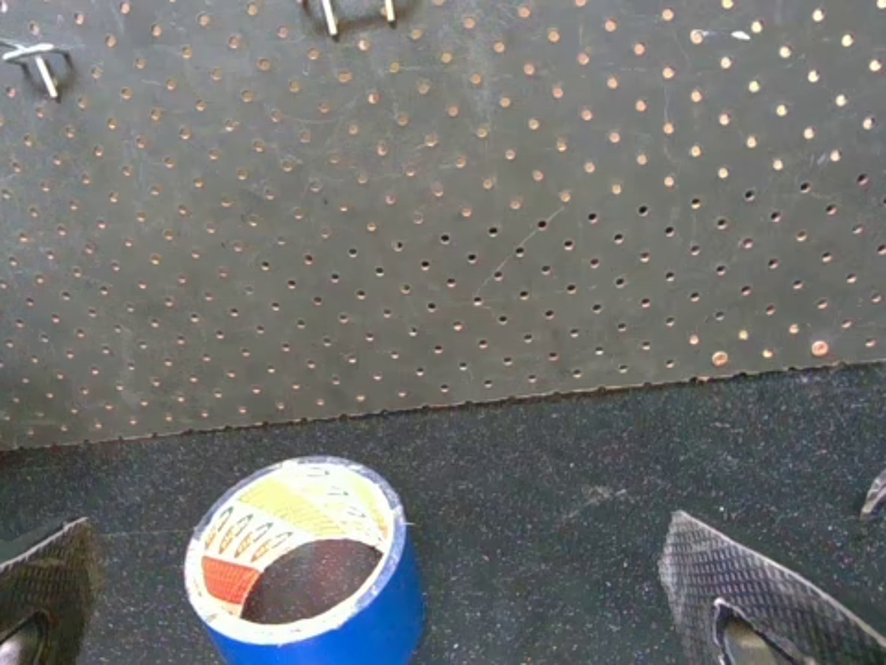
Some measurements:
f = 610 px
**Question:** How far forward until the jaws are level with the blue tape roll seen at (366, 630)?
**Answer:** About 0.064 m, forward only.

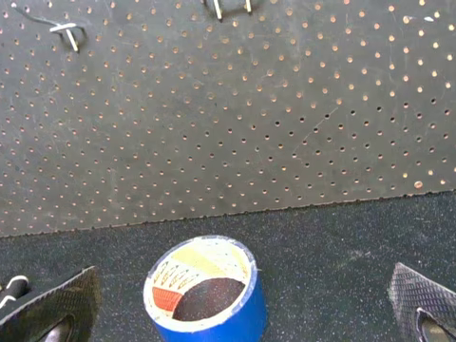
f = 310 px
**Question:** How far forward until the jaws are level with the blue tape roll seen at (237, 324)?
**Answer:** About 0.064 m, forward only.

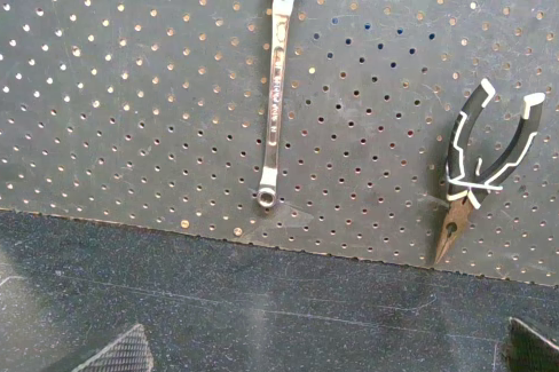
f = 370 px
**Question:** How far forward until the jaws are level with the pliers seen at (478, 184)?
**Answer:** About 0.214 m, forward only.

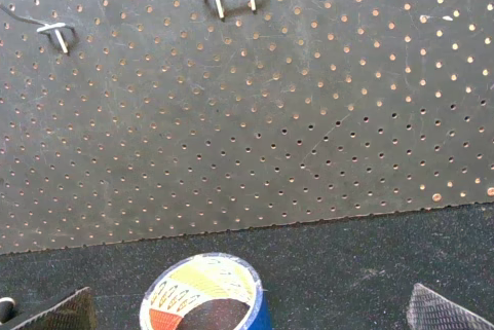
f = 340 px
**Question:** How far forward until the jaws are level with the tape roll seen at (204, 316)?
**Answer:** About 0.125 m, forward only.

